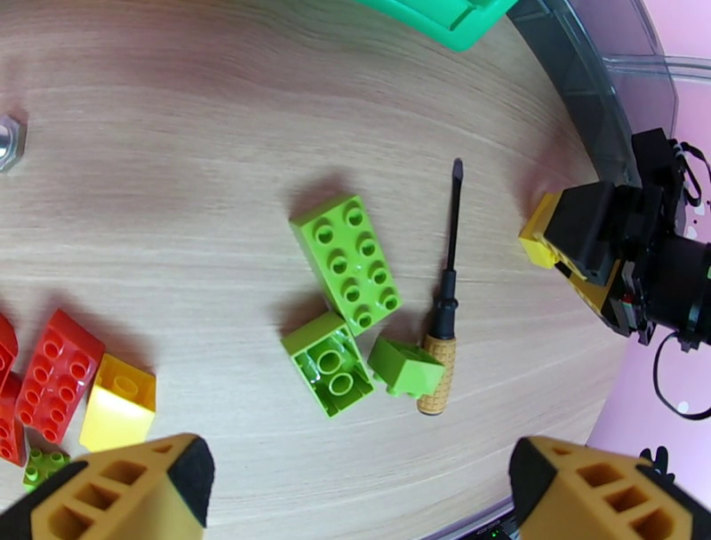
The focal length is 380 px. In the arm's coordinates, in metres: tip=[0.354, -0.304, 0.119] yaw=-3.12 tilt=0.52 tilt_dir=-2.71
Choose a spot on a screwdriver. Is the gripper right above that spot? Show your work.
Screwdriver: at (440, 344)
Where the gripper would land: (259, 320)
Error right in the image: about 0.102 m
Error up in the image: about -0.027 m
Image right, in the arm's axes = (cos(yaw), sin(yaw)) = (cos(-3.12), sin(-3.12)) = (-1.000, -0.022)
Image up, in the arm's axes = (-sin(yaw), cos(yaw)) = (0.022, -1.000)
Move = error right * image right + error up * image up = 0.102 * (-1.000, -0.022) + (-0.027) * (0.022, -1.000) = (-0.103, 0.025) m
Goal = tip + move = (0.354, -0.304) + (-0.103, 0.025) = (0.251, -0.279) m
Length of the move = sqrt((-0.103)^2 + 0.025^2) = 0.106 m
Lined up (within 0.02 m)? 0.106 >= 0.02, so no
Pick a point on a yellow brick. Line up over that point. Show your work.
Yellow brick: at (119, 416)
Where the gripper would land: (259, 320)
Error right in the image: about -0.079 m
Error up in the image: about -0.023 m
Image right, in the arm's axes = (cos(yaw), sin(yaw)) = (cos(-3.12), sin(-3.12)) = (-1.000, -0.022)
Image up, in the arm's axes = (-sin(yaw), cos(yaw)) = (0.022, -1.000)
Move = error right * image right + error up * image up = -0.079 * (-1.000, -0.022) + (-0.023) * (0.022, -1.000) = (0.078, 0.025) m
Goal = tip + move = (0.354, -0.304) + (0.078, 0.025) = (0.432, -0.279) m
Length of the move = sqrt(0.078^2 + 0.025^2) = 0.082 m
Lined up before the move (within 0.02 m)? 0.082 >= 0.02, so no
